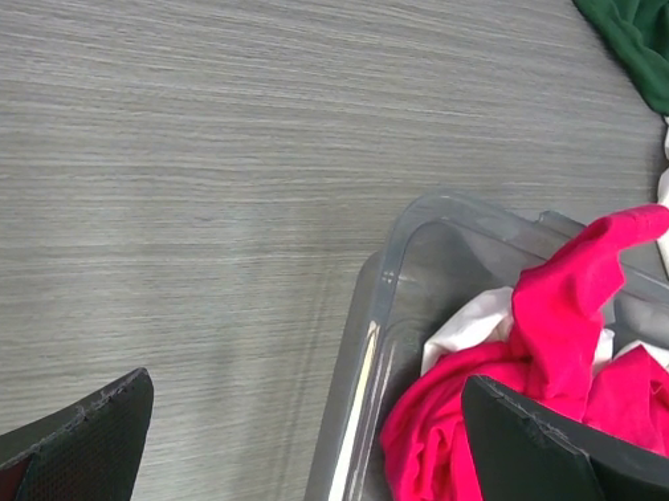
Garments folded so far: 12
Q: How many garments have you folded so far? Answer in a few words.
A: 12 garments
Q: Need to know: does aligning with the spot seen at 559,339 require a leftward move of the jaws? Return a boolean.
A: False
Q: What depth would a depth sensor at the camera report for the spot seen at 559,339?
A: Around 0.324 m
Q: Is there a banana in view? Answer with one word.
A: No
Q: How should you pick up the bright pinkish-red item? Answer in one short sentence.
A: Pinch a raised fold of the fabric and lift it slowly so it doesn't drag other items along.
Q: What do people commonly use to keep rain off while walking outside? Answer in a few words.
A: An umbrella
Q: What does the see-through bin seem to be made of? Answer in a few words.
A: Clear plastic
